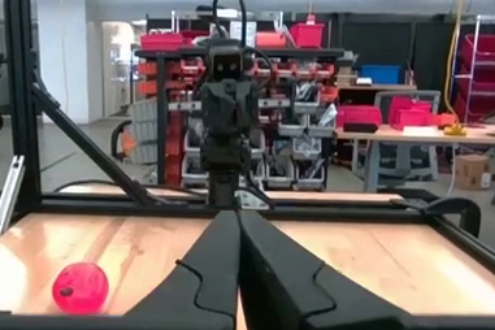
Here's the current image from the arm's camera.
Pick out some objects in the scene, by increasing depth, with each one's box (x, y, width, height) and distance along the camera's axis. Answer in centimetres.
- pink ball: [52, 262, 57, 52]; 44.6 cm
- red plastic bin: [290, 23, 35, 25]; 223.9 cm
- red plastic bin: [336, 105, 46, 22]; 243.5 cm
- red plastic bin: [140, 34, 44, 17]; 267.6 cm
- cardboard box: [455, 155, 36, 36]; 353.1 cm
- blue bin: [359, 65, 44, 19]; 372.1 cm

